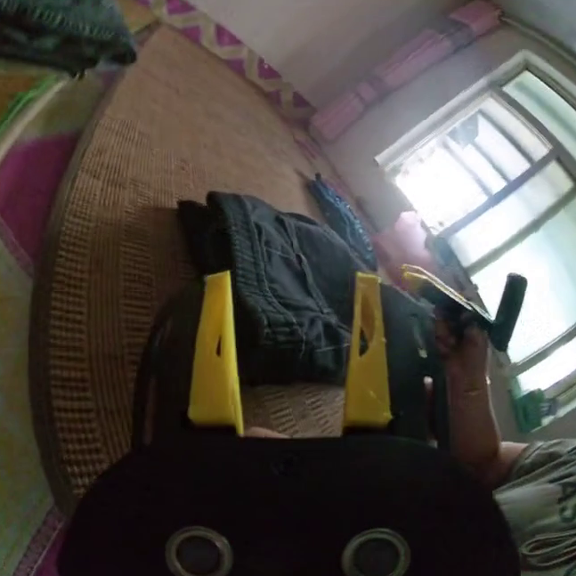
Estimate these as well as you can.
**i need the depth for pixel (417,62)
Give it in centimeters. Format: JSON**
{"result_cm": 160.9}

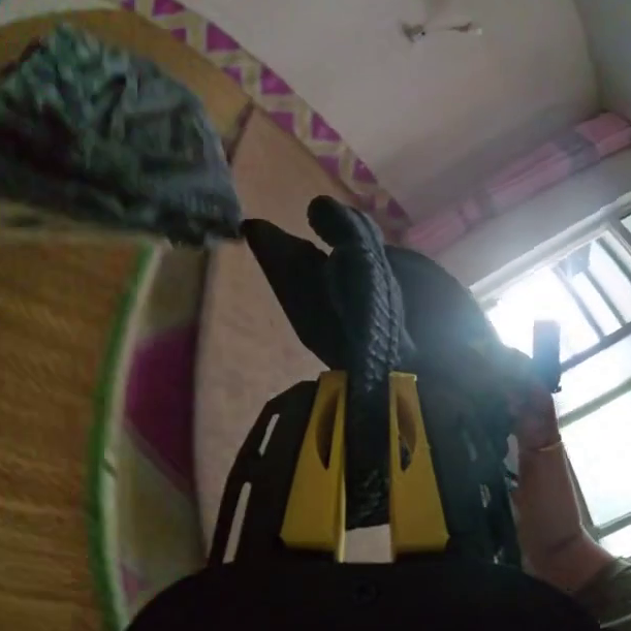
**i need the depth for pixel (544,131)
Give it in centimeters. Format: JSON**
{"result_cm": 190.9}

